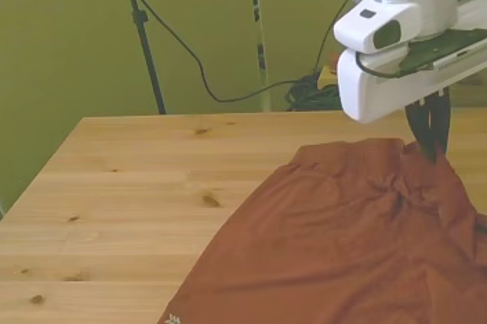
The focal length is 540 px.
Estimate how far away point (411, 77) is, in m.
0.582
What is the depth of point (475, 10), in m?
0.588
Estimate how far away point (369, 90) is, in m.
0.561
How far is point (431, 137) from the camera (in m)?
0.639
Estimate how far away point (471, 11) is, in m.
0.586
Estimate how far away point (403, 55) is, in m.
0.569
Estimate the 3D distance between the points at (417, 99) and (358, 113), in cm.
8.1
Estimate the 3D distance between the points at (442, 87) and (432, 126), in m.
0.047
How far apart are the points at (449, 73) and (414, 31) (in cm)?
9.1
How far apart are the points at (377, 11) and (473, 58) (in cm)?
14.1
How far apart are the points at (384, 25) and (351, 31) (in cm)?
3.6
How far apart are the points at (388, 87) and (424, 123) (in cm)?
8.0
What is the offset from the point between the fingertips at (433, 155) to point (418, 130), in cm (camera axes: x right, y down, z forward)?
-2.3, -3.0, -2.6
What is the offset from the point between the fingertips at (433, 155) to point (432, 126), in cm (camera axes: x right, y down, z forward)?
-0.9, -3.4, -3.5
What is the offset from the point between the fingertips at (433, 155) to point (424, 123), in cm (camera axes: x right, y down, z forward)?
-2.0, -3.7, -4.3
